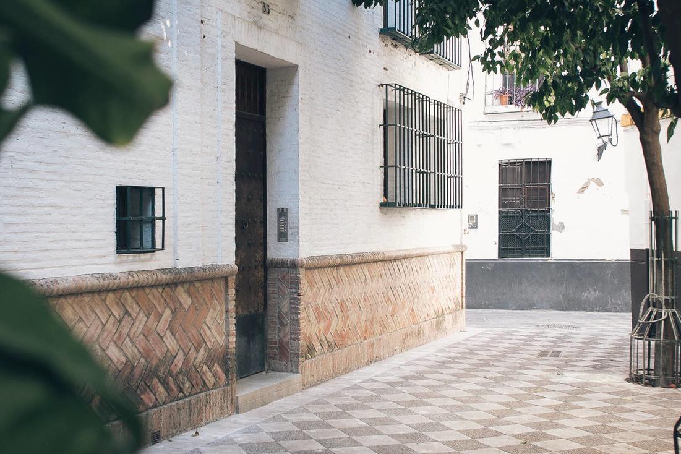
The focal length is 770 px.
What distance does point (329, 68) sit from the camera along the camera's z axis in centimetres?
853

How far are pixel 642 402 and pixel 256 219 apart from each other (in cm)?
420

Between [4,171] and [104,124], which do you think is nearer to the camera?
[104,124]

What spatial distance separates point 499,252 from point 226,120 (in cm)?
1068

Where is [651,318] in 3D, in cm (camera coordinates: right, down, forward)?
(338, 100, 833)

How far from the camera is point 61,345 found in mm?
252

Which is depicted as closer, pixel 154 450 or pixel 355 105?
pixel 154 450

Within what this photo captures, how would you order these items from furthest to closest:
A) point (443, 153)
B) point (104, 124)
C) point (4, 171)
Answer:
point (443, 153), point (4, 171), point (104, 124)

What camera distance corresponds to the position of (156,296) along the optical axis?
19.2ft

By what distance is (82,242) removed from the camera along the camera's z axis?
525 centimetres

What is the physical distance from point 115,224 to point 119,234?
0.49 feet

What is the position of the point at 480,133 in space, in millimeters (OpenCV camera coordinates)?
(3074, -2051, 16848)

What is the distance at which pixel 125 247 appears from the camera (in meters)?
5.68

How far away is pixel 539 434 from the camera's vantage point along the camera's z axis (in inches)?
245

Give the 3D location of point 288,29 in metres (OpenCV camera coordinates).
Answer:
(-0.52, -1.98, 7.74)

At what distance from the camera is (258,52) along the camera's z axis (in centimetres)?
728

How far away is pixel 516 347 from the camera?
36.0 feet

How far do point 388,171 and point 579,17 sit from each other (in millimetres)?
3874

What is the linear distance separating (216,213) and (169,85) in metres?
6.47

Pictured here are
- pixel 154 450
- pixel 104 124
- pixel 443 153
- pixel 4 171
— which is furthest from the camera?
pixel 443 153

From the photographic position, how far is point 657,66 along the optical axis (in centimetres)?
545

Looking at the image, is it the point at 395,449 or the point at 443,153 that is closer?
the point at 395,449

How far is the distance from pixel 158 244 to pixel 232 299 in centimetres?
104
